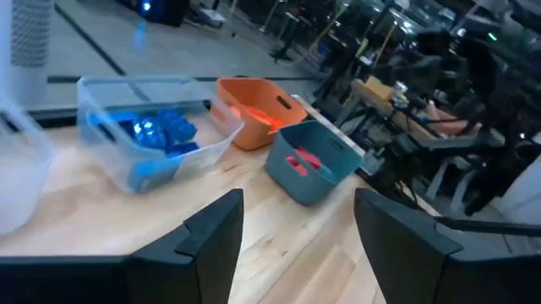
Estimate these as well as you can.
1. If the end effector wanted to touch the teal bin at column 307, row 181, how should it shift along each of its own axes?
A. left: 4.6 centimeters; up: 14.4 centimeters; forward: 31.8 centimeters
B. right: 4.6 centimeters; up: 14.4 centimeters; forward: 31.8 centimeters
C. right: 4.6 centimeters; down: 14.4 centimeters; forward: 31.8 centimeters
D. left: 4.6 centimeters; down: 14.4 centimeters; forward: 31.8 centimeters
C.
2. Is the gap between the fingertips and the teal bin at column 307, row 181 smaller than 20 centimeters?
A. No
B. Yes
A.
